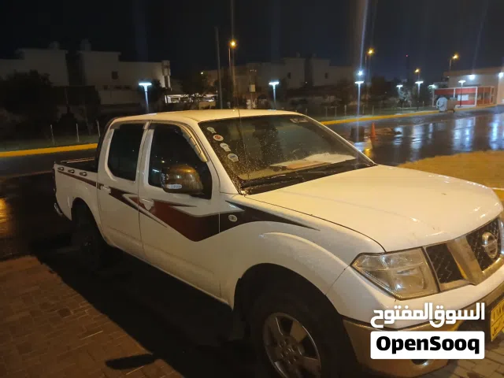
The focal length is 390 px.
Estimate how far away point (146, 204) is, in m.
3.095
